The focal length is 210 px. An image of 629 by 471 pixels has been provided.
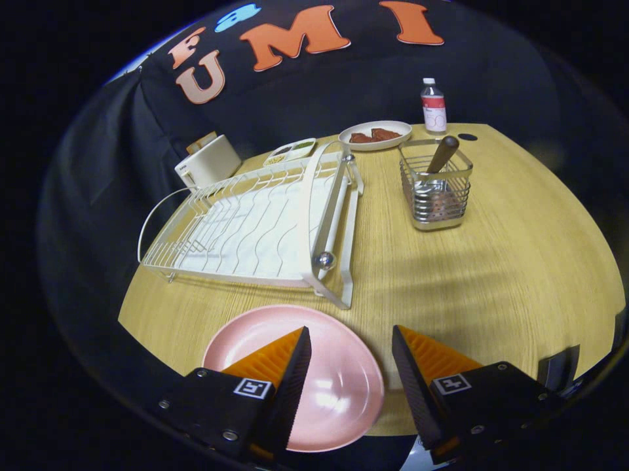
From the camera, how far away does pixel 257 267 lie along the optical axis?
303 millimetres

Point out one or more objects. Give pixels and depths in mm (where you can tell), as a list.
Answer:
- bottle [434,108]: 363 mm
- spoon [442,157]: 136 mm
- toaster [208,161]: 536 mm
- tabletop [510,282]: 153 mm
- wire basket [438,190]
- white dish rack [249,222]: 383 mm

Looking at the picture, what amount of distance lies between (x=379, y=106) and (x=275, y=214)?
52.5 centimetres

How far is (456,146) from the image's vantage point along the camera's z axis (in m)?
0.111

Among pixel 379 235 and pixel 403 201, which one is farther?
pixel 403 201

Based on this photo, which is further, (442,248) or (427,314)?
(442,248)

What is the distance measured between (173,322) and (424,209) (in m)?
0.452

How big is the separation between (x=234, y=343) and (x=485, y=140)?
678 mm

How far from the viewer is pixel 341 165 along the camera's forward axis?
281 millimetres

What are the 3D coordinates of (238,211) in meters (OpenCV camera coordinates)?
(-0.160, -0.057, 0.426)

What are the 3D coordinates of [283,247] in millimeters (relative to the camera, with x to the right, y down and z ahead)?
(-45, 20, 307)

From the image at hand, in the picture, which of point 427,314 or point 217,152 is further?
point 217,152

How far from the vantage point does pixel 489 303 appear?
15.2 cm

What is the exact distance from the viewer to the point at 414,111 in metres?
0.512

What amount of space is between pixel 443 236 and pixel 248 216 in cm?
33.2

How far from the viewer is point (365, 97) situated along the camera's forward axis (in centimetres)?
52.0

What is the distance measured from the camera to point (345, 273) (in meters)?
0.237

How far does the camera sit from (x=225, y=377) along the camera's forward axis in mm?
70
